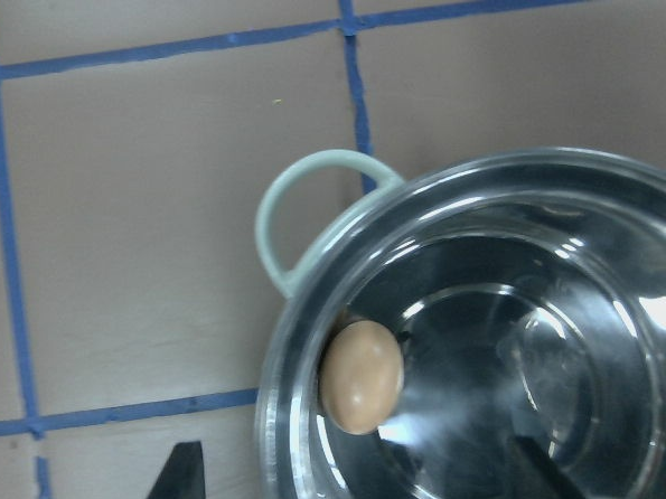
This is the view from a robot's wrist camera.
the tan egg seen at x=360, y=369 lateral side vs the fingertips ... right
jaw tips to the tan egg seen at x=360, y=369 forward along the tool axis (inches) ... 4.8
